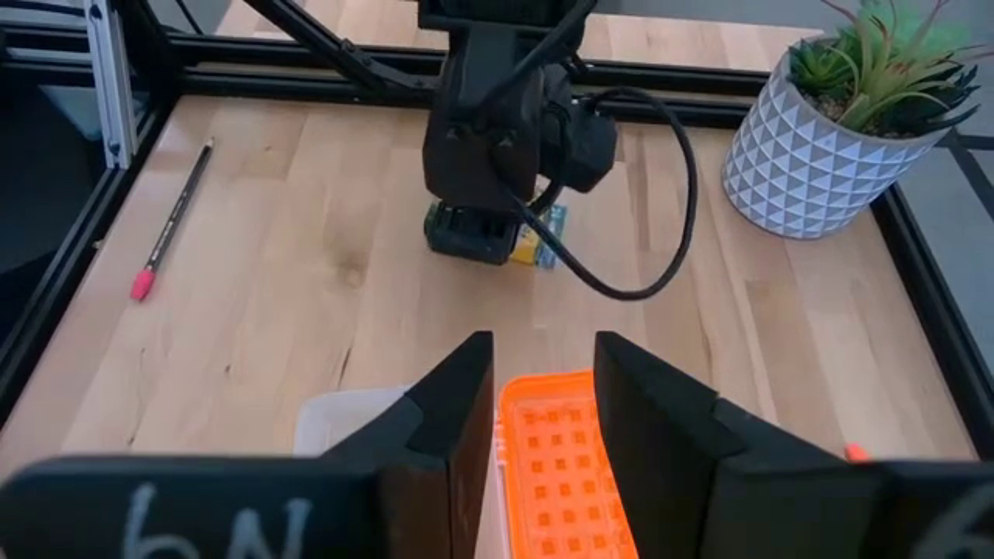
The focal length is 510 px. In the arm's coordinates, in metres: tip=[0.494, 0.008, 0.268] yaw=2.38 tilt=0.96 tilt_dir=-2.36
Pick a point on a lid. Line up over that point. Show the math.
Lid: pixel (553, 457)
Where the gripper would land: (498, 534)
Offset right in the picture ≈ 0.038 m
Offset up in the picture ≈ 0.049 m
Picture right, in the arm's axes = (cos(yaw), sin(yaw)) = (cos(2.38), sin(2.38)) = (-0.724, 0.690)
Picture up, in the arm's axes = (-sin(yaw), cos(yaw)) = (-0.690, -0.724)
Move = offset right × picture right + offset up × picture up = 0.038 × (-0.724, 0.690) + 0.049 × (-0.690, -0.724) = (-0.061, -0.009) m
Goal = tip + move = (0.494, 0.008) + (-0.061, -0.009) = (0.433, -0.001) m
Distance to move = √((-0.061)² + (-0.009)²) = 0.062 m
Already lined up (within 0.02 m)? 0.062 ≥ 0.02, so no
